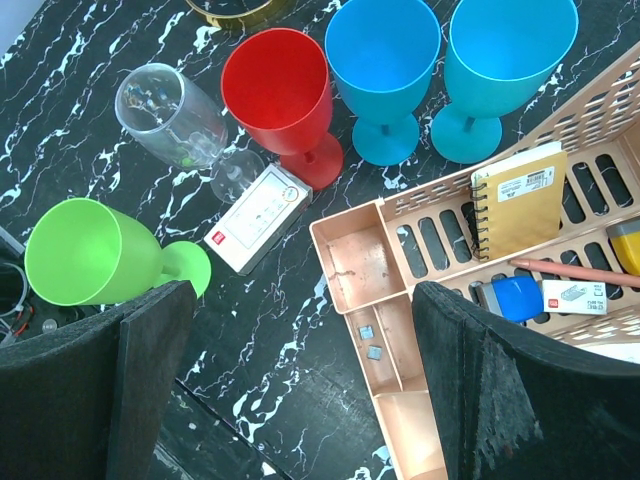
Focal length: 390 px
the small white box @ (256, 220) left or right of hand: left
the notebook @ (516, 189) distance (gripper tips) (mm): 270
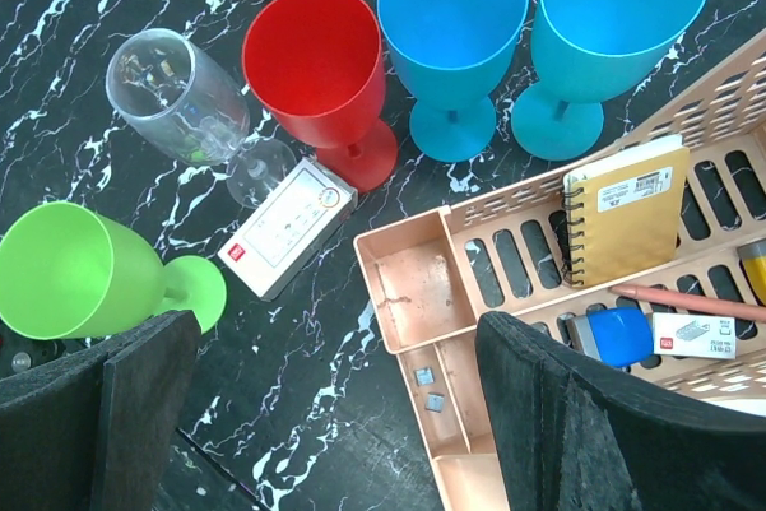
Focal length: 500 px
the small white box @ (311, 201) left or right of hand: left
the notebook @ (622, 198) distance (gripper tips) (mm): 272
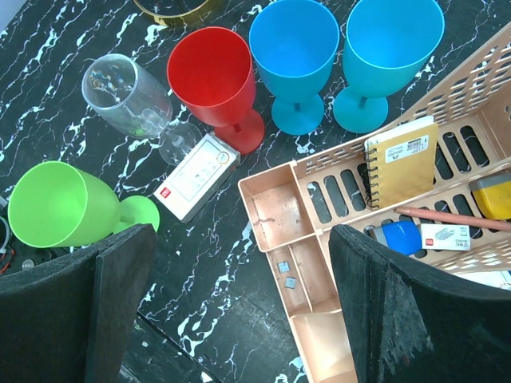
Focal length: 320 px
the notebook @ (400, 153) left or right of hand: right
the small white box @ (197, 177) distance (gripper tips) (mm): 278
